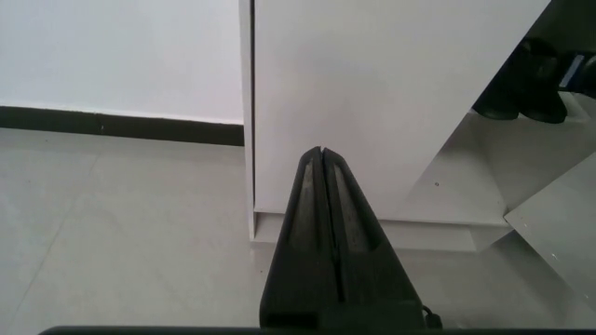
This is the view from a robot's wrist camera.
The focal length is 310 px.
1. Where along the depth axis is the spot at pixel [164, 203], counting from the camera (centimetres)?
57.0
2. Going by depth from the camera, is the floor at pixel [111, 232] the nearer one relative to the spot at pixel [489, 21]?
no
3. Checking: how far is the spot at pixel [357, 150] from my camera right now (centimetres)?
35.0
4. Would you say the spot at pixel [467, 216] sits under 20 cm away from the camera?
no
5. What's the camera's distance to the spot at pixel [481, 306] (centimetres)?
53.1
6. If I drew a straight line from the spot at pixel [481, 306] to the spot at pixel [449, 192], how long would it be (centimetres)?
22.0
